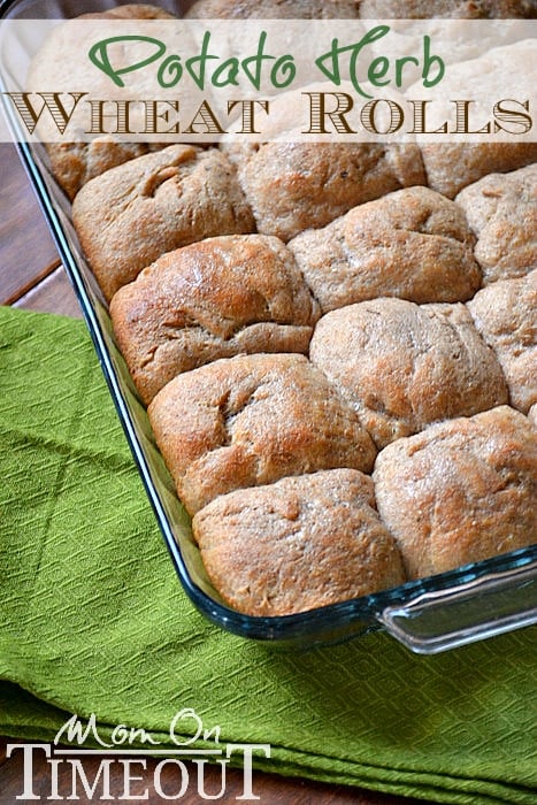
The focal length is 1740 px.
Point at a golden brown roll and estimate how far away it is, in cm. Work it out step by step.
Position in the image: (254, 426)
Endpoints: (153, 430), (358, 419)
Apparent span = sqrt((358 - 153)**2 + (430 - 419)**2) = 205 px
Actual span ~ 6.2 cm
Depth = focal length * actual span / apparent span = 1740 * 6.2 / 205 = 52.6 cm
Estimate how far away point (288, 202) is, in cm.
58.6
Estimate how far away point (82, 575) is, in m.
0.552
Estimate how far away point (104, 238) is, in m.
0.581
